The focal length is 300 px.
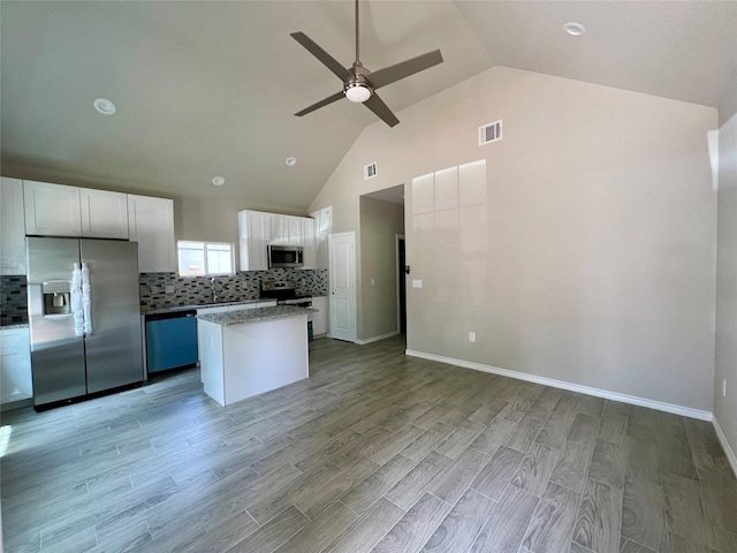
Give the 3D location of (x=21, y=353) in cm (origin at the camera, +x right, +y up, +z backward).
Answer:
(-382, -84, -326)

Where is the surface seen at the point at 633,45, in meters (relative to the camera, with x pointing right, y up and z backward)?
(2.02, 1.76, -2.26)

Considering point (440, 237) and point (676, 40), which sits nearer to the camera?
point (676, 40)

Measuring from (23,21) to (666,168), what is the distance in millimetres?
5946

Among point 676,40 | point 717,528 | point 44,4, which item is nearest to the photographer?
point 717,528

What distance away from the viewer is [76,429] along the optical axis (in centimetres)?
284

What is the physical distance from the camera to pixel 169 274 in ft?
16.0

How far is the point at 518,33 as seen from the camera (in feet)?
9.25

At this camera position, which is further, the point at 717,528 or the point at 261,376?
the point at 261,376

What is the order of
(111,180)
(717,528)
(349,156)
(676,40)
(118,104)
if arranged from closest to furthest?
(717,528)
(676,40)
(118,104)
(111,180)
(349,156)

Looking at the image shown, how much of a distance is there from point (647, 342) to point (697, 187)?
1507 millimetres

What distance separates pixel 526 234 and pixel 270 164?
14.0 feet

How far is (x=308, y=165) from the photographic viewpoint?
220 inches

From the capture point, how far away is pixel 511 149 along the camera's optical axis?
3.70m

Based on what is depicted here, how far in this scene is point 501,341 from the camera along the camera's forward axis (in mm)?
3865

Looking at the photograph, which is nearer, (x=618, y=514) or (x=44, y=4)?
(x=618, y=514)

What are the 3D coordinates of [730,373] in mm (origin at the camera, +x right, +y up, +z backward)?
(2773, -745, -2273)

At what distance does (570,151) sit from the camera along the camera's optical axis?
3.30 meters

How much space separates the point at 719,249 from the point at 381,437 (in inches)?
132

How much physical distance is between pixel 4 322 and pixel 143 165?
252 centimetres

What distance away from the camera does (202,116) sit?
397cm

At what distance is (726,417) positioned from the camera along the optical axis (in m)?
2.35

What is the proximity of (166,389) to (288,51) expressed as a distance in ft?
14.3
